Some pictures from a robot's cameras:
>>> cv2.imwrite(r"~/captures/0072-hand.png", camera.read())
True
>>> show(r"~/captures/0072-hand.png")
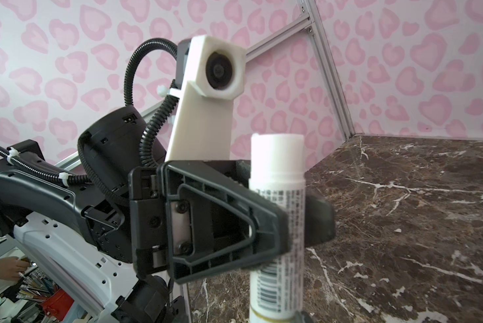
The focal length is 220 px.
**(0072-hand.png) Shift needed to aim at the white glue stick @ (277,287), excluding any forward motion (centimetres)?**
right: 1.7; up: 0.7

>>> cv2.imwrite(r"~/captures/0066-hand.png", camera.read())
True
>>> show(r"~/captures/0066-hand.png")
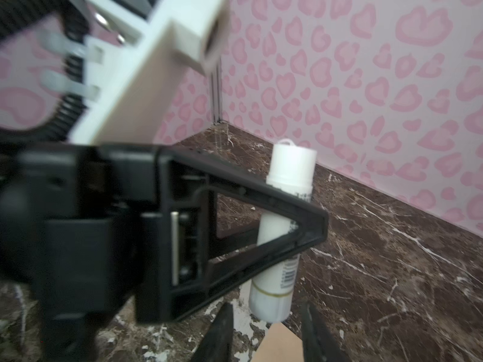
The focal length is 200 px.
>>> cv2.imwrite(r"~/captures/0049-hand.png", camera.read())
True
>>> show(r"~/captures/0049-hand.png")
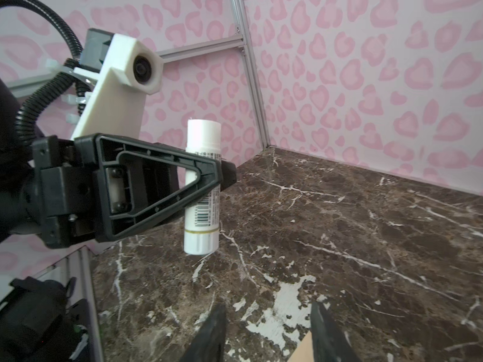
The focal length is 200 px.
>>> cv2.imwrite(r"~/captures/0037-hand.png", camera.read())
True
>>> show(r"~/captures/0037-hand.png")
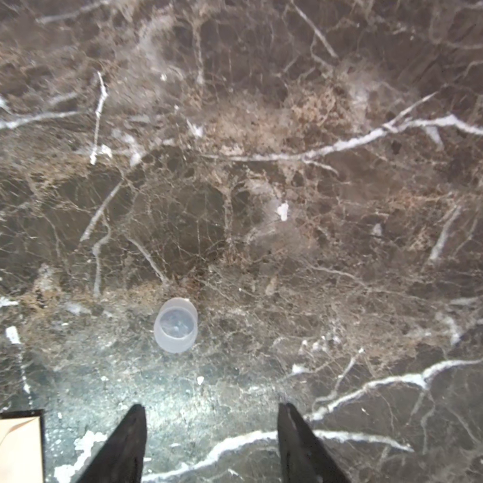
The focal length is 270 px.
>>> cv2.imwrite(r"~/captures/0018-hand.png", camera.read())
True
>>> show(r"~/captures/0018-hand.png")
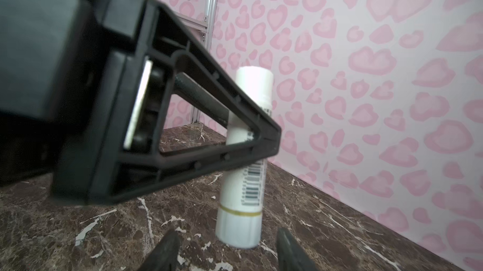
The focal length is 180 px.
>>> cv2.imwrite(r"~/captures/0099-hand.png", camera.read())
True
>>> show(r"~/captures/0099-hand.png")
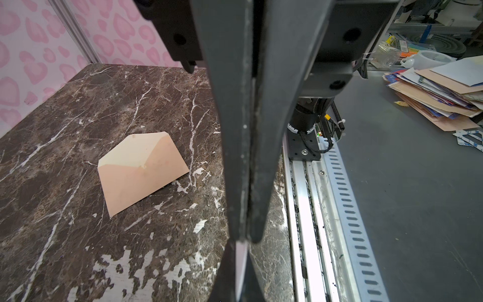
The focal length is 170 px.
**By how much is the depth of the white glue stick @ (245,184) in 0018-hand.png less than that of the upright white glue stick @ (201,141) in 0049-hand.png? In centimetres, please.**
5.0

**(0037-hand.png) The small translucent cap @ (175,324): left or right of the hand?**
left

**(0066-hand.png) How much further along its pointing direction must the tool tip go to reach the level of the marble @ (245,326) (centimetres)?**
12.6

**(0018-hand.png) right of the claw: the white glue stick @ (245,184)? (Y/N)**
Y

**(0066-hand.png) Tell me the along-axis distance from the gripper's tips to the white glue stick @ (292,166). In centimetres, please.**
3.3

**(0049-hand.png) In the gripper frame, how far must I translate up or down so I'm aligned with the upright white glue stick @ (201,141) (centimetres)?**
up: 4.7

